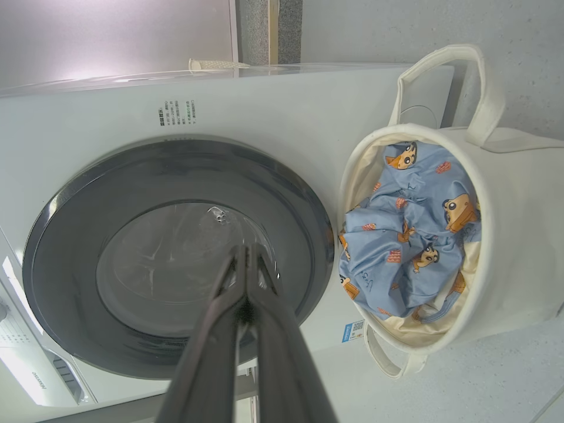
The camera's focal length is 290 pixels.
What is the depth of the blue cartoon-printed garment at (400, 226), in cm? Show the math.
Actual span ≈ 16.5 cm
Edge pixels: (360, 202), (462, 262)
Span in pixels = √((462 - 360)² + (262 - 202)²) = 118 px
Distance = focal length · actual span / span in pixels = 290 · 16.5 / 118 = 40.6 cm
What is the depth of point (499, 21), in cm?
40.9
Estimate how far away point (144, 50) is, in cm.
119.2
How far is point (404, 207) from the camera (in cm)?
42.0
